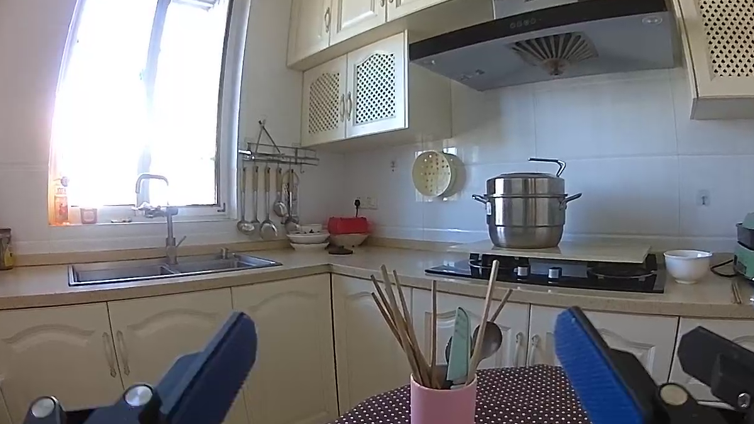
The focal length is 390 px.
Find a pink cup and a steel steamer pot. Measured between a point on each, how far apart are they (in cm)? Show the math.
Pink cup: at (444, 417), depth ~ 40.5 cm
Steel steamer pot: at (526, 211), depth ~ 120.1 cm
Difference in the image plane ~ 41.5 cm
Depth difference = 120.1 - 40.5 = 79.6 cm
Straight-line distance = sqrt(difference in the image plane**2 + depth difference**2) = sqrt(41.5**2 + 79.6**2) = 89.8 cm
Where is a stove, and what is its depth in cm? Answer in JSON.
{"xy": [550, 273], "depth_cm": 104.4}
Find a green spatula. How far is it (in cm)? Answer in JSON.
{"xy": [459, 346], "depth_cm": 46.8}
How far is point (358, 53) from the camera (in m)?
1.770
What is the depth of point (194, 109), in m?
1.687
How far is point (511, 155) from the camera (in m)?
1.620
